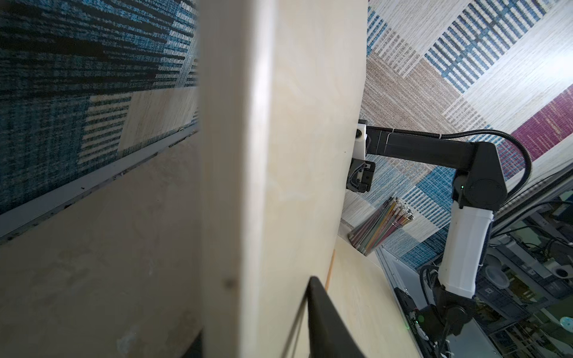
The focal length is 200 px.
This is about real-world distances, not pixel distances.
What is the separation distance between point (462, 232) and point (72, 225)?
0.684 metres

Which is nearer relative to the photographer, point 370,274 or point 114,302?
point 114,302

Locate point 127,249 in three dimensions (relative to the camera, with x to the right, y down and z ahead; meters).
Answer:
(-0.185, 0.088, 0.247)

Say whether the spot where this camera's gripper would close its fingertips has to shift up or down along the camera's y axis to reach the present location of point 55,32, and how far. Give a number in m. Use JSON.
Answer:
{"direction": "up", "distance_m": 0.167}

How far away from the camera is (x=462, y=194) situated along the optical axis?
43.8 centimetres

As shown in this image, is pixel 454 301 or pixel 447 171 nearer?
pixel 454 301

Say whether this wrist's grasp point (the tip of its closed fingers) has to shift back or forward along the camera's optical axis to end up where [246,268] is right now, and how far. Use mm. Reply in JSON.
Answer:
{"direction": "back", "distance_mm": 46}

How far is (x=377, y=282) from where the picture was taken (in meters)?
0.557

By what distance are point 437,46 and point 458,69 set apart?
0.085 meters

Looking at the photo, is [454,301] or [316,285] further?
[454,301]

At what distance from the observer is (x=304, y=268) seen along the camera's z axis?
88 mm

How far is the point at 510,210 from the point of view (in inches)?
25.75

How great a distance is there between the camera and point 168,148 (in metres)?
0.424

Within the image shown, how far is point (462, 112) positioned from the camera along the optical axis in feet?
1.898

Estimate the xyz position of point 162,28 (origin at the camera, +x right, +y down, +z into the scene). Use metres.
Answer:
(-0.164, -0.194, 0.286)

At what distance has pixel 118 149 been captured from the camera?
34.2cm

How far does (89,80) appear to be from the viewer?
228 millimetres

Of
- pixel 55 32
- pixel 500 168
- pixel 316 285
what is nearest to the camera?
pixel 316 285

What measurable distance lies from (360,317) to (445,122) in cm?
56.7

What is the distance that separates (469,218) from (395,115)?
316mm

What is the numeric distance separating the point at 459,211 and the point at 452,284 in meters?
0.161

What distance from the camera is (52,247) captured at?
20.7 centimetres

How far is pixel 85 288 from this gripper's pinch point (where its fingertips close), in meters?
0.225

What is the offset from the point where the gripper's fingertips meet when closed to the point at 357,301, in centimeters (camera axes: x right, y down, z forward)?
(17.7, 21.4, 34.5)

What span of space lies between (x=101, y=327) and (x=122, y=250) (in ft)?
0.254

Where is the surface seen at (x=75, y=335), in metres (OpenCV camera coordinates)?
(-0.175, 0.133, 0.174)

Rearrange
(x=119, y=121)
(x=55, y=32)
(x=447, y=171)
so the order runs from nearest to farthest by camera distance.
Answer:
(x=55, y=32) → (x=119, y=121) → (x=447, y=171)
